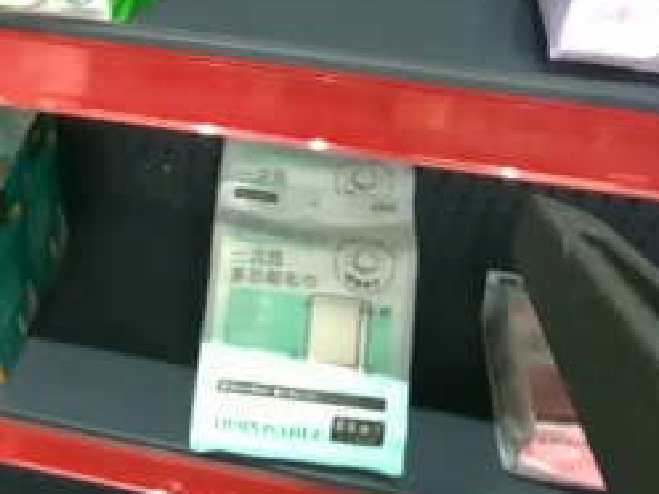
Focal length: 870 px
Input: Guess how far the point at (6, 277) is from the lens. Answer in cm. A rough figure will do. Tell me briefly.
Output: The camera is 66 cm from the point at (6, 277).
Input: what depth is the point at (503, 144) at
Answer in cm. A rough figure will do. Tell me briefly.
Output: Somewhere near 46 cm.
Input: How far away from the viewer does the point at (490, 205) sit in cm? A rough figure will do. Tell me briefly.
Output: The camera is 87 cm from the point at (490, 205).
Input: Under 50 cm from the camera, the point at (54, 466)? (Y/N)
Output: N
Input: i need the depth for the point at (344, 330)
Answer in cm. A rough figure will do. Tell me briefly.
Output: 73 cm or so.
